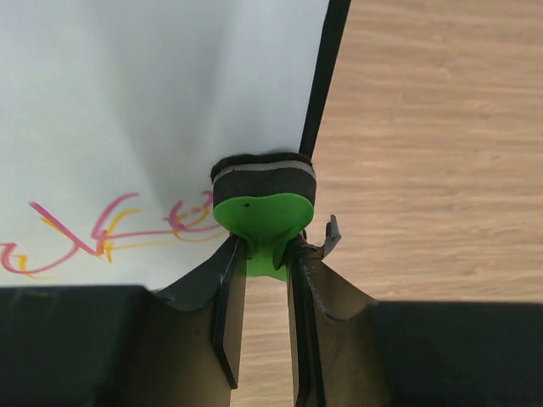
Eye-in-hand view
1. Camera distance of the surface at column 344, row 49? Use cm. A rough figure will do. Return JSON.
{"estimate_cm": 24}
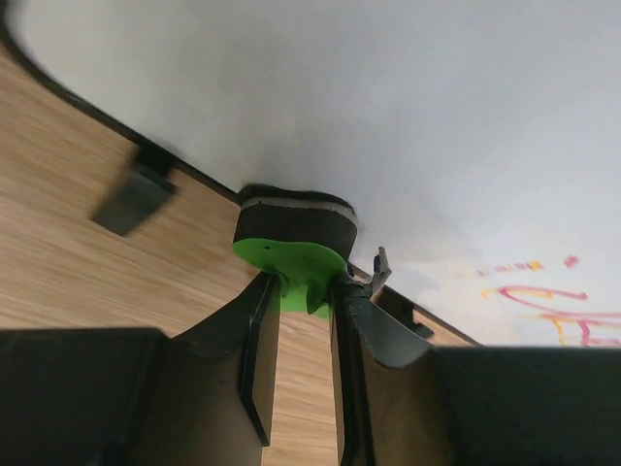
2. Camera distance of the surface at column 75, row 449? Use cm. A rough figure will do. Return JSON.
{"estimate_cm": 3}
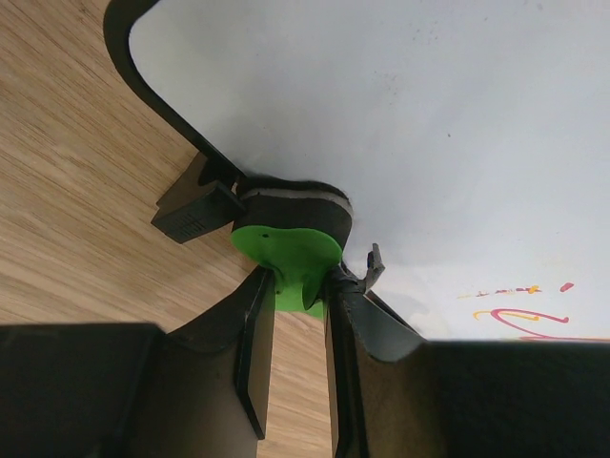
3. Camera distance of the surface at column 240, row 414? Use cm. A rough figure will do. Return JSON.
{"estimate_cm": 8}
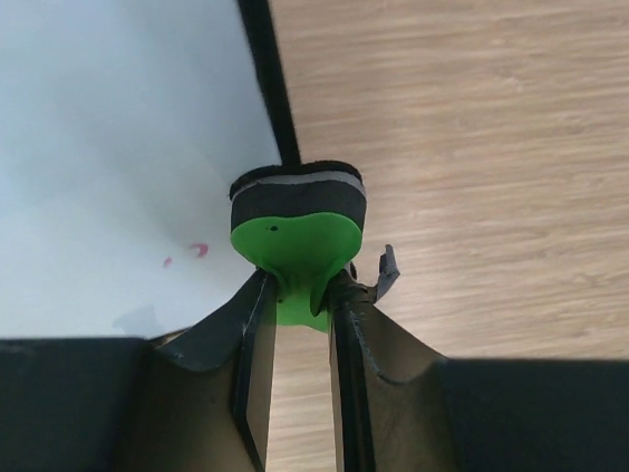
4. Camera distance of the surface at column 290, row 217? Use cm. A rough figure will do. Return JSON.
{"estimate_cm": 12}
